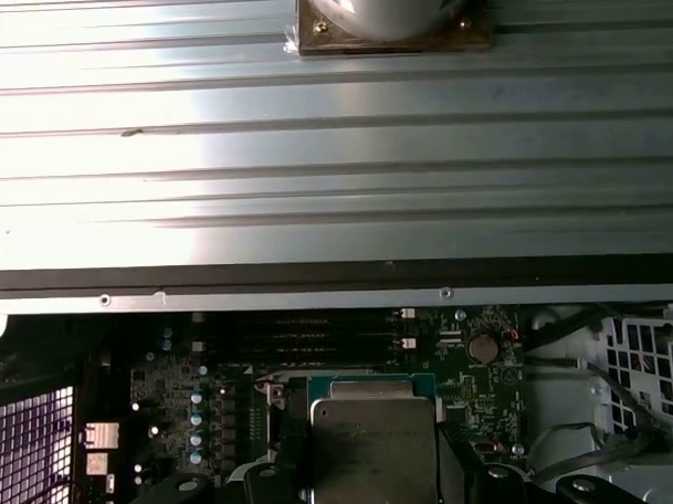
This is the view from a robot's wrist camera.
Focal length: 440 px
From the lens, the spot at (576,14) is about 0.365 meters away.
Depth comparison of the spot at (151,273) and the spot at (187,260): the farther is the spot at (187,260).
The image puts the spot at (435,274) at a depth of 0.173 meters.
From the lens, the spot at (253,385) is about 0.317 meters away.
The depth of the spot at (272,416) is 0.311 meters.
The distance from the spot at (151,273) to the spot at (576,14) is 0.396 meters.
